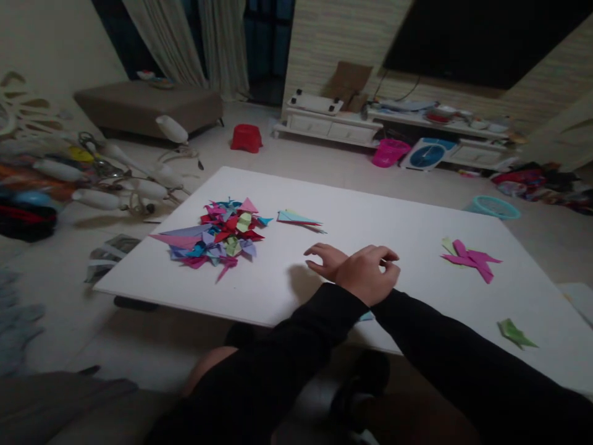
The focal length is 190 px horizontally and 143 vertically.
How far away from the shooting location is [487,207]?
4.384 ft

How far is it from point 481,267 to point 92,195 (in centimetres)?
150.4

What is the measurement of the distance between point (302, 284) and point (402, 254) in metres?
0.362

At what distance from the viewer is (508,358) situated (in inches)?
9.48

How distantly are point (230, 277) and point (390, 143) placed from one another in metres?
2.080

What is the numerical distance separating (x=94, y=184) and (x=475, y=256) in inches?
73.21

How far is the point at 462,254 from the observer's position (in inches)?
25.64

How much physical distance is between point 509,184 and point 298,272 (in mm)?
2565

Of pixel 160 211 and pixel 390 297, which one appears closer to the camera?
pixel 390 297

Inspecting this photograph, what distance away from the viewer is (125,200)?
1.093 meters

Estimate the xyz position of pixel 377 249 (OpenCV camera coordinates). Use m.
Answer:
(0.122, 0.056, 0.298)

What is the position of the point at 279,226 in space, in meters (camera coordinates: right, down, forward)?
(-0.054, 0.017, 0.594)

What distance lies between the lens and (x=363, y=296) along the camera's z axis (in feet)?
0.848

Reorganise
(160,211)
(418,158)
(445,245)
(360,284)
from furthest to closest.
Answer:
(418,158) → (160,211) → (445,245) → (360,284)

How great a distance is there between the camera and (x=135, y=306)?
1.977 ft

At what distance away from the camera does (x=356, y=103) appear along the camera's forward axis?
69.57 inches

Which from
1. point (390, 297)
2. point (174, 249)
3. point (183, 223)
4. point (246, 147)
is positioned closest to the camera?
point (390, 297)

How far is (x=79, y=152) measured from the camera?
1131 mm

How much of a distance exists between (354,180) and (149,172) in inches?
53.93

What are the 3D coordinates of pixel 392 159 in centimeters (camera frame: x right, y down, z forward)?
(90.0, -78.7, 189.8)

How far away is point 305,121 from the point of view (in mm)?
1725

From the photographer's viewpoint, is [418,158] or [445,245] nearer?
[445,245]
